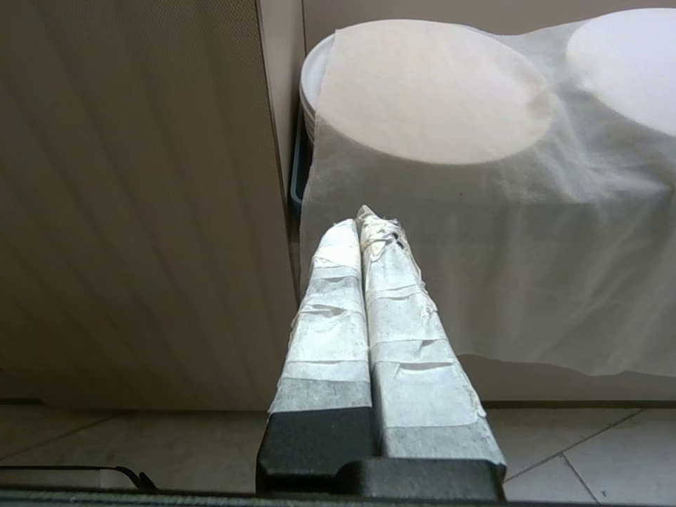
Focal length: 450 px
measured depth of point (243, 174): 318 mm
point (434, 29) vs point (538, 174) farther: Point (434, 29)
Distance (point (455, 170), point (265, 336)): 262 mm
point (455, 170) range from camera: 359 mm
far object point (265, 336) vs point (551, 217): Point (265, 336)
